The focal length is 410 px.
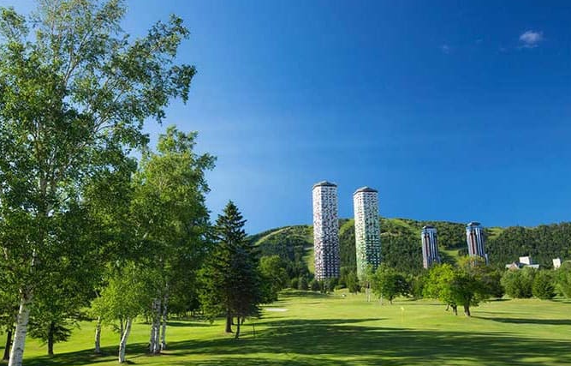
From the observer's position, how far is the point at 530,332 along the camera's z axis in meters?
37.5

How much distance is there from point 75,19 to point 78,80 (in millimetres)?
2770

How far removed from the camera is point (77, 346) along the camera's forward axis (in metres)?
44.0

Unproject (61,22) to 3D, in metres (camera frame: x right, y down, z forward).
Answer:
(-9.97, -7.11, 18.14)

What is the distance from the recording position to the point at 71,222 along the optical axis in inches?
616

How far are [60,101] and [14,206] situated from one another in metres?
4.80

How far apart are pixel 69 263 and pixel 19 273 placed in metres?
1.68

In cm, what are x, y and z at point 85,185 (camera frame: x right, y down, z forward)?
(-871, 11, 1772)

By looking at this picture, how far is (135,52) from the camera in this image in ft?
62.0

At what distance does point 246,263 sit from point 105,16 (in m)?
29.9

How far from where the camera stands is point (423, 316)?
55499 millimetres

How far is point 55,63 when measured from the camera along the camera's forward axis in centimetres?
1718

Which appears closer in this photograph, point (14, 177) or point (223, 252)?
point (14, 177)

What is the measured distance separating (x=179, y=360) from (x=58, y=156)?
58.6 ft

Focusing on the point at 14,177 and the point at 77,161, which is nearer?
the point at 14,177

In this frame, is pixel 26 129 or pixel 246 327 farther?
pixel 246 327

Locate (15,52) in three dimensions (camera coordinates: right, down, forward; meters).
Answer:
(-10.70, -5.16, 16.19)

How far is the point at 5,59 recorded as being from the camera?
16535 millimetres

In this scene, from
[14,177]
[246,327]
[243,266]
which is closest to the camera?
[14,177]

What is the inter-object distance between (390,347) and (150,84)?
952 inches

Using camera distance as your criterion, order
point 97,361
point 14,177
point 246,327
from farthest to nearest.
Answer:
1. point 246,327
2. point 97,361
3. point 14,177

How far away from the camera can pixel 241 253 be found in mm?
44224

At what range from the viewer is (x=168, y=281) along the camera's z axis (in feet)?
107
